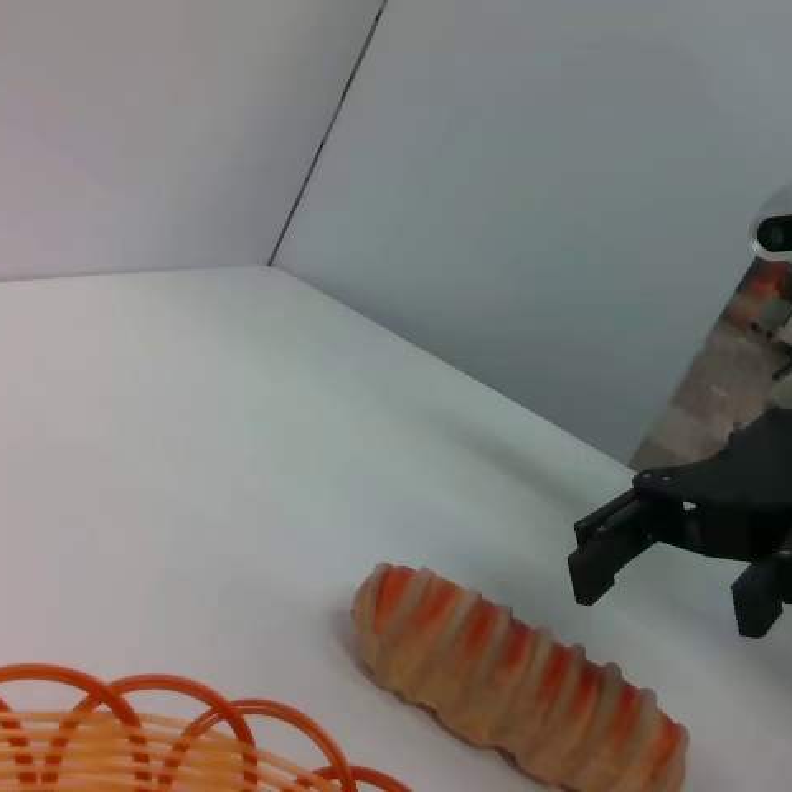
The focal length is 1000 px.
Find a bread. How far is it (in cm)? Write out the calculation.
Position in the image: (520, 677)
Opposite edges: (488, 748), (549, 632)
Apparent size = √((549 - 488)² + (748 - 632)²) = 131 px
Actual size ≈ 4.7 cm
Distance = focal length × actual size / apparent size = 1000 × 4.7 / 131 = 35.9 cm
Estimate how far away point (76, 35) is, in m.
0.51
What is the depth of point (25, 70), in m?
0.50
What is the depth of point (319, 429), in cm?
56.8
